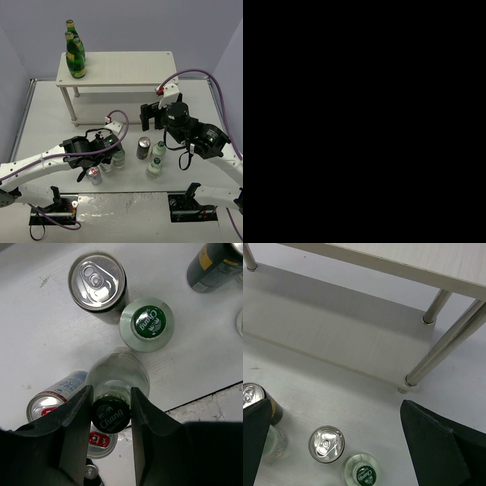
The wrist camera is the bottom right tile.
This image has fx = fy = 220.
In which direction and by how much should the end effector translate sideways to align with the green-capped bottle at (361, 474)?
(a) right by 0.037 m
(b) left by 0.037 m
(a) right by 0.037 m
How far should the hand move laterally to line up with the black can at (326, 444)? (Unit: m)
Left by 0.013 m
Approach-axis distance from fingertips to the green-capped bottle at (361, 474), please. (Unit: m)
0.007 m
